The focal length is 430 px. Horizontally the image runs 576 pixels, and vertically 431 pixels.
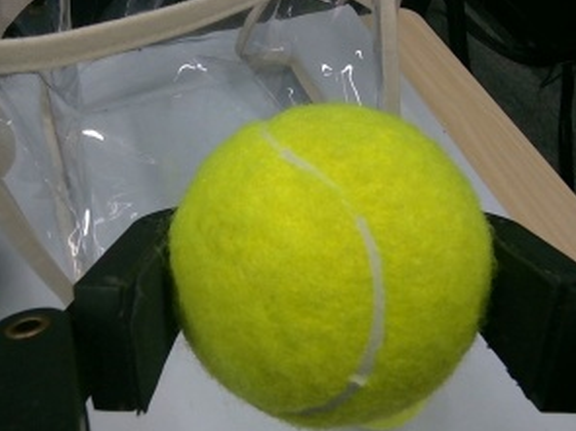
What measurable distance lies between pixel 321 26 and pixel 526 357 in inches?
18.11

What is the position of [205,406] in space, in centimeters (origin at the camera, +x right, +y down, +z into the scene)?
(-5.4, 12.6, 27.9)

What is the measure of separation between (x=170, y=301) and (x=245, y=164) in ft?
0.11

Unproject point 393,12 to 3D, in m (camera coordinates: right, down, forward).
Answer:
(0.063, -0.121, 0.251)

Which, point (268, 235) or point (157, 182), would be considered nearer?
point (268, 235)

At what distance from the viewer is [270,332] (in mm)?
69

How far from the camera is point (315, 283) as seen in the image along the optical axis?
6.7 cm

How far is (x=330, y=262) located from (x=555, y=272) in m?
0.04

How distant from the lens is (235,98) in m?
0.41

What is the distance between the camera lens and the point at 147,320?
0.244ft

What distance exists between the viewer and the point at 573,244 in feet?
1.27

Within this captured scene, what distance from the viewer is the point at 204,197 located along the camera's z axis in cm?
7.9

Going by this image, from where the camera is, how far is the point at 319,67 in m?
0.44

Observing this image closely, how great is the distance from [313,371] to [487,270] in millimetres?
38

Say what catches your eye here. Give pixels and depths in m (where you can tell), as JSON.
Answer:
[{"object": "clear plastic bag", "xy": [118, 125]}, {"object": "yellow tennis ball", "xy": [332, 262], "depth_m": 0.067}]

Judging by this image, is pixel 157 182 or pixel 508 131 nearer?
pixel 157 182

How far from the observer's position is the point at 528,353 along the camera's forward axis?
0.250ft

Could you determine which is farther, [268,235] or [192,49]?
[192,49]
